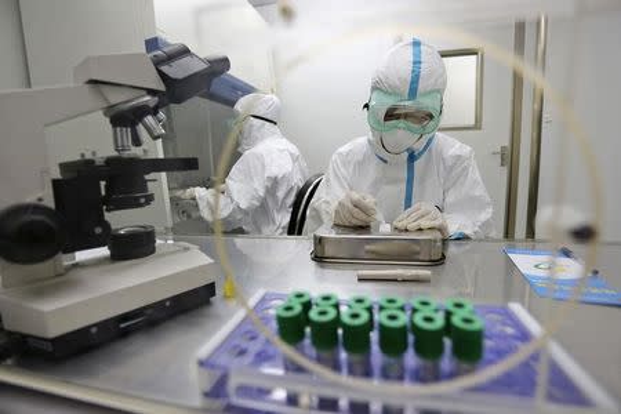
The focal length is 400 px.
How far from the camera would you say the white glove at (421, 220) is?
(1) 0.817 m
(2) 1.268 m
1
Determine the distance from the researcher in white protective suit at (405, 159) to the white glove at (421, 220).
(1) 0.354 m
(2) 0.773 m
1
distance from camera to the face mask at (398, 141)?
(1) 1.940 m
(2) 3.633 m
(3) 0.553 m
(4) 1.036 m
4
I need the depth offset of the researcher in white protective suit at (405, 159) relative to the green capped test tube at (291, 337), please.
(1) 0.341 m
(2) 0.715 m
2
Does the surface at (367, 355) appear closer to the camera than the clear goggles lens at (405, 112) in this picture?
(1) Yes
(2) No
1
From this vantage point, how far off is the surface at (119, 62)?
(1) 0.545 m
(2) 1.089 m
1
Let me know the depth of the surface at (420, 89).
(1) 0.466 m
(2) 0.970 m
2
